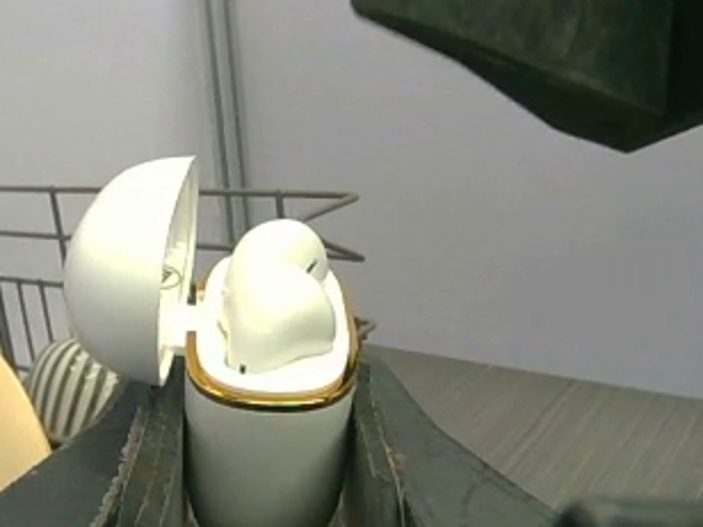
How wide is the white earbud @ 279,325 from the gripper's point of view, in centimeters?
1.4

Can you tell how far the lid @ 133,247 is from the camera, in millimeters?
109

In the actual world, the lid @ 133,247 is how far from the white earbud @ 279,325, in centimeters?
2.0

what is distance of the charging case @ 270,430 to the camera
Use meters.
0.108

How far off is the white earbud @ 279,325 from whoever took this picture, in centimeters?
11.0

